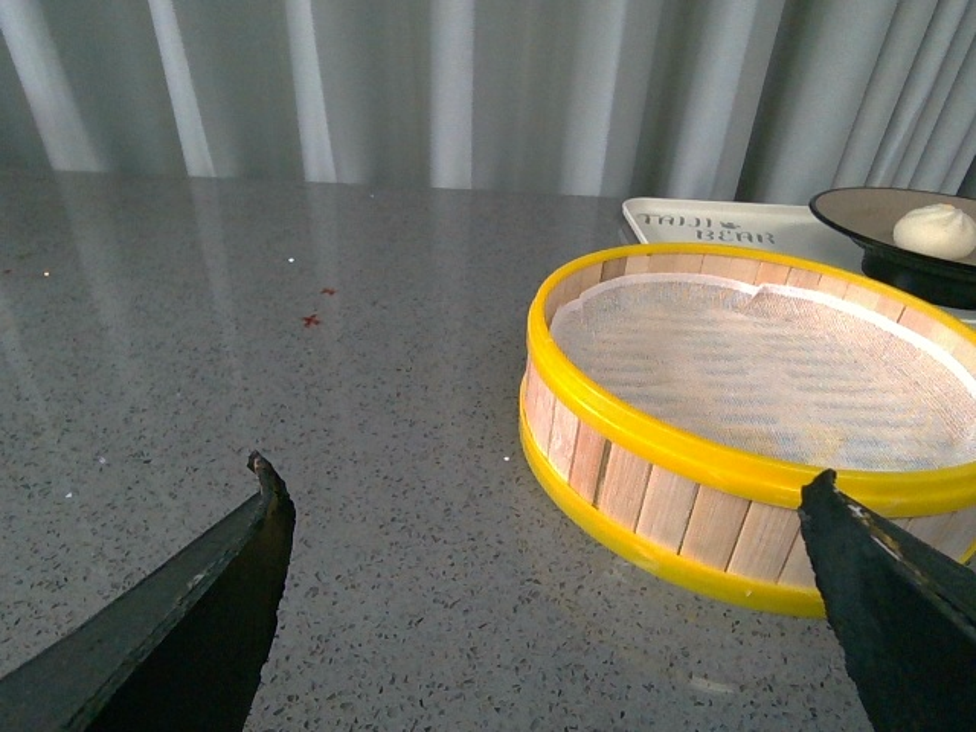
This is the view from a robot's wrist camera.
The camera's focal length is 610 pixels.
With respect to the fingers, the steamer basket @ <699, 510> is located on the right.
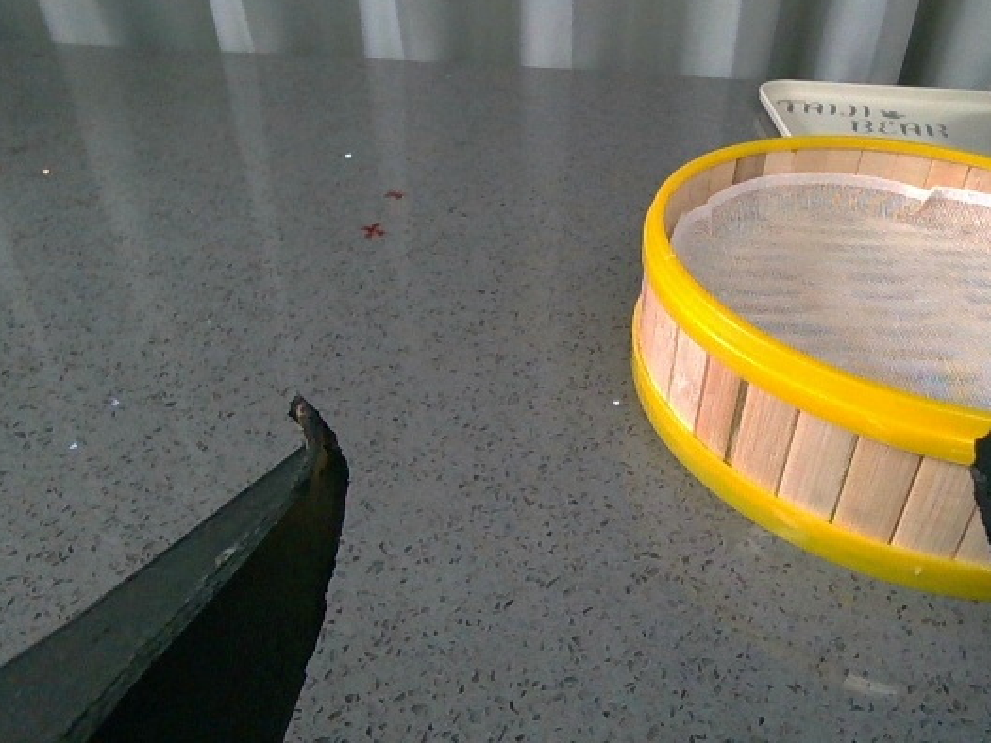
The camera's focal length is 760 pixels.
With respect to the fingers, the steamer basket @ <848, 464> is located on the right.
